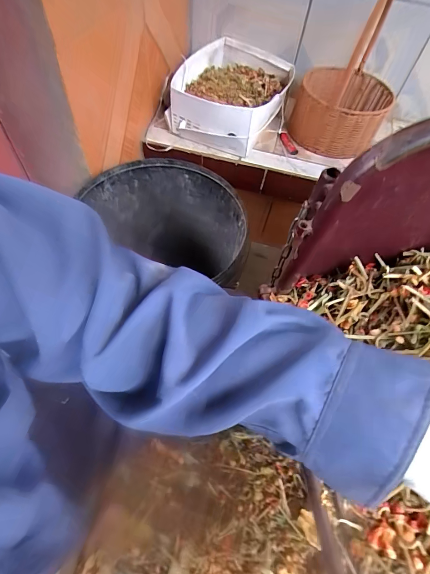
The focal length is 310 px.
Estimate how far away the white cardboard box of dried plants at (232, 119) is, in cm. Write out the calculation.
Edge pixels: (174, 73), (276, 115)
Physical size ~ 27.6 cm
Apparent size = sqrt((276 - 174)**2 + (115 - 73)**2) = 110 px
Distance = focal length * physical size / apparent size = 310 * 27.6 / 110 = 77.8 cm
